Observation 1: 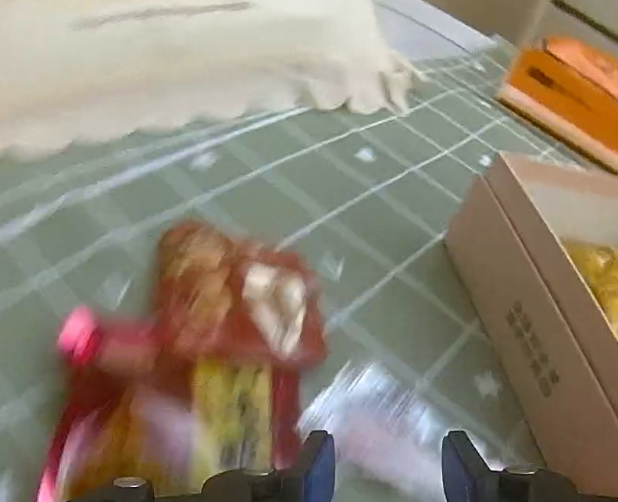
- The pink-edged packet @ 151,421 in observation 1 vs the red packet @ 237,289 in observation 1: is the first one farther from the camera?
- no
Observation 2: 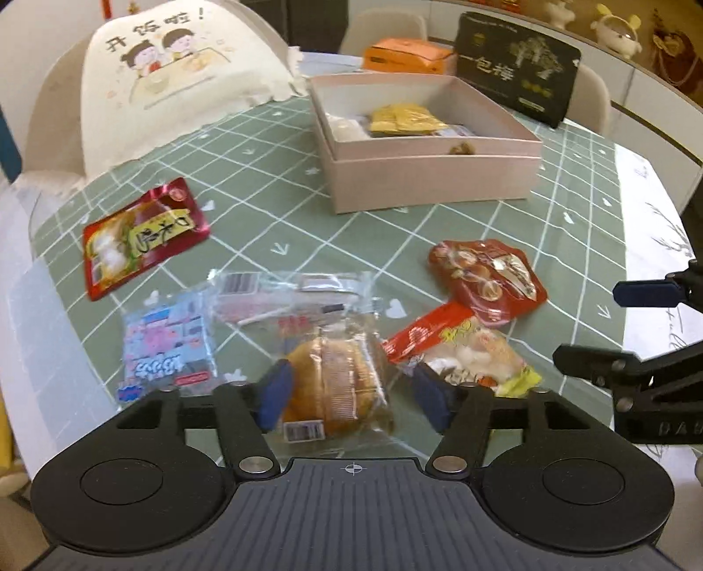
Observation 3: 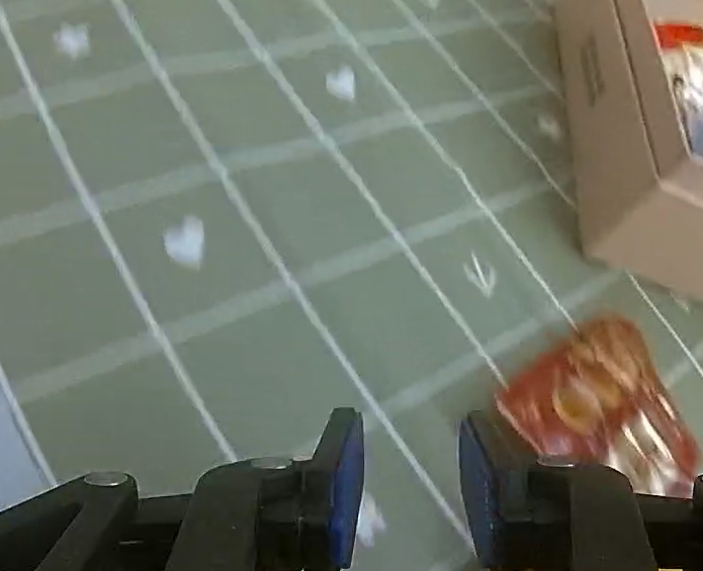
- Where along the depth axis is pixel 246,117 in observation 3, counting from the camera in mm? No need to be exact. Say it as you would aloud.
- two hundred seventy-two millimetres
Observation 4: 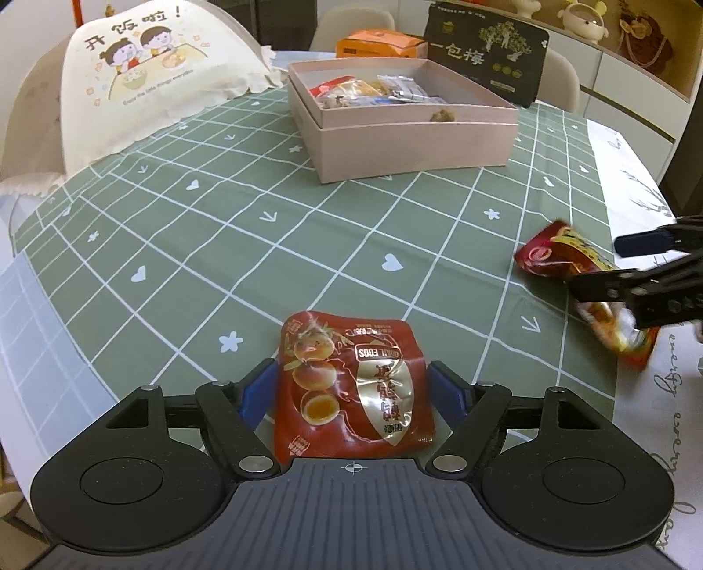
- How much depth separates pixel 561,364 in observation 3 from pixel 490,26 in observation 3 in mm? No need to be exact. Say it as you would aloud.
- one hundred twenty-eight millimetres
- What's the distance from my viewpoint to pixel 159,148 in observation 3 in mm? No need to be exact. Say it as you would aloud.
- two hundred fifty millimetres
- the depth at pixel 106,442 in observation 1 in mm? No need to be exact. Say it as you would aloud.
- one hundred seventy-eight millimetres
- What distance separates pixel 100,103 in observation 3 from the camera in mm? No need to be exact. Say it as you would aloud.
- two hundred fifty millimetres
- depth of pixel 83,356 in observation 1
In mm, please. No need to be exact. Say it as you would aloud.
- two hundred one millimetres
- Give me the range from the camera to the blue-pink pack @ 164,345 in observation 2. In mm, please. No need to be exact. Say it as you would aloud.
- one hundred seventy-six millimetres
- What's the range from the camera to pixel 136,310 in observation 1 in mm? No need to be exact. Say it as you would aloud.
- two hundred forty-two millimetres
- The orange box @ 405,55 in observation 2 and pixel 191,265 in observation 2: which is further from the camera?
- the orange box @ 405,55 in observation 2
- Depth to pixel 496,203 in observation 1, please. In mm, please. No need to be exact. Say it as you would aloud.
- two hundred ninety-six millimetres
